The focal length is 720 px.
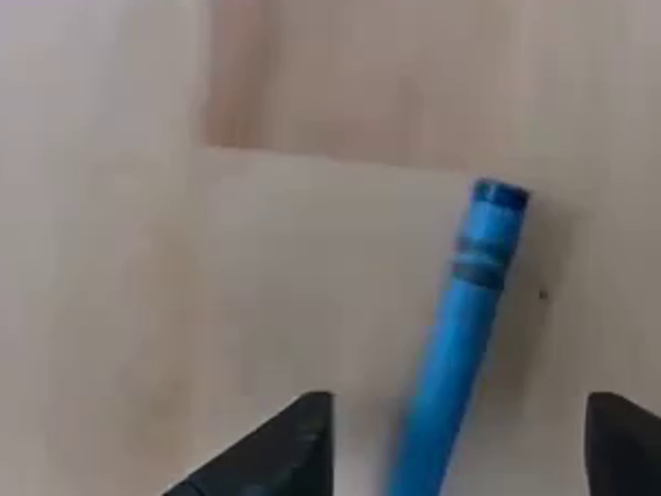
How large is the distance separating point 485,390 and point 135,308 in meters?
0.056

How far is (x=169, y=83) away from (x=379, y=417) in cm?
5.9

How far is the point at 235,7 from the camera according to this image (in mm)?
105

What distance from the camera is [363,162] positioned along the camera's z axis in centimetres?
10.8

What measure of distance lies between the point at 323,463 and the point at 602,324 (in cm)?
5.3

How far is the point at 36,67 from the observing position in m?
0.104

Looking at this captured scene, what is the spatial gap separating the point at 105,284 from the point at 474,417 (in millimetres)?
61

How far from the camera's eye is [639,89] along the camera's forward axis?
109 mm

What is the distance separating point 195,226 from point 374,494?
5.1 centimetres

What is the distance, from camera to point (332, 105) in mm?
107

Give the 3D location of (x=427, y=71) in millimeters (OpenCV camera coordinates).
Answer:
(15, -26, 107)

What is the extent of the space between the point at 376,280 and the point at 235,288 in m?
0.021

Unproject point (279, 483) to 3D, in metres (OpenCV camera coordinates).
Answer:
(-0.005, 0.024, 0.072)

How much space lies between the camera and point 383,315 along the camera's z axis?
11.1 centimetres

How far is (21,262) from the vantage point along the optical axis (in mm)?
107

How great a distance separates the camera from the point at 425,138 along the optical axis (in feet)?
0.355

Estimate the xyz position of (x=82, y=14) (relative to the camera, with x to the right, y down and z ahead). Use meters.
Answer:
(-0.033, -0.031, 0.104)

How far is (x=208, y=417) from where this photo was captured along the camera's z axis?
0.364 feet
